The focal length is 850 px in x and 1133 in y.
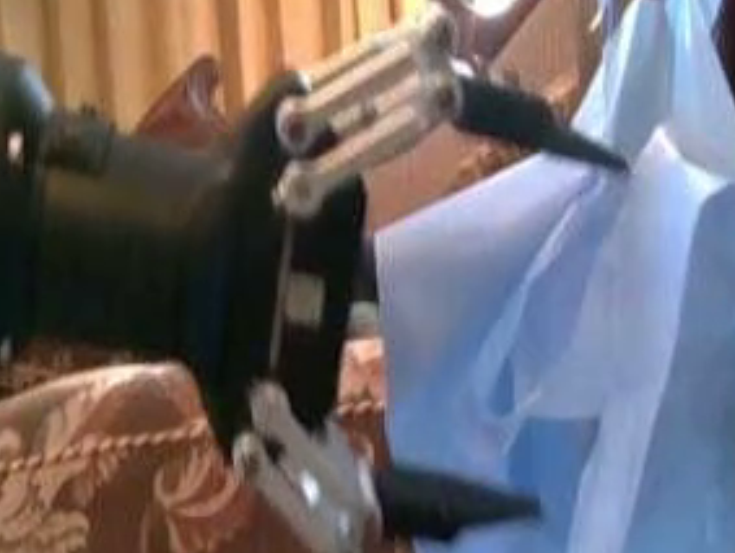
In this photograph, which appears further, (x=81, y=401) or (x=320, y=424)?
(x=81, y=401)

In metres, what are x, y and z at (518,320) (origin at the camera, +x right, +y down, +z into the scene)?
(0.055, 0.013, 0.307)

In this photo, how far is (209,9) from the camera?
8.802 feet

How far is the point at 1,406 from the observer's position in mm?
1175

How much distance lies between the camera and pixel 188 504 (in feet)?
3.491

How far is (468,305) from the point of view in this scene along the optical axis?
31.2 cm

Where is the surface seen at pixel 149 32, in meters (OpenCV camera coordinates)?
(-0.691, -0.574, 2.787)

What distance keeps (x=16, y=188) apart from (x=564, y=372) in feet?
0.593

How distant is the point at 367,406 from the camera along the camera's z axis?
1039 mm

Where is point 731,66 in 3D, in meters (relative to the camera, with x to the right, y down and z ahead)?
(0.132, -0.057, 0.307)

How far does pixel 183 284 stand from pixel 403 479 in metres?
0.092

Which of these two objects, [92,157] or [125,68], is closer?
[92,157]

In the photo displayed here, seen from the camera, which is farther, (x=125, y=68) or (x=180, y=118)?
(x=125, y=68)

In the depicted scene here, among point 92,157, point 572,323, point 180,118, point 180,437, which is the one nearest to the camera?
point 92,157

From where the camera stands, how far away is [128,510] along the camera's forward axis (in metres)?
1.073

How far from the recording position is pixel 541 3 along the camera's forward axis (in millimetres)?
2010

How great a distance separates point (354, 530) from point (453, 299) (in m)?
0.079

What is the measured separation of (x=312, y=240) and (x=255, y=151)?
2.6 cm

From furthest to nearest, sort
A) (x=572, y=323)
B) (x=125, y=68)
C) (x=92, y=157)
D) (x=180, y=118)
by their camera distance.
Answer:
(x=125, y=68) > (x=180, y=118) > (x=572, y=323) > (x=92, y=157)

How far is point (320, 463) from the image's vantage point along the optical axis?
267 millimetres

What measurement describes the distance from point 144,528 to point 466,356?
2.781 feet

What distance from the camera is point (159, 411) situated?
3.615 ft
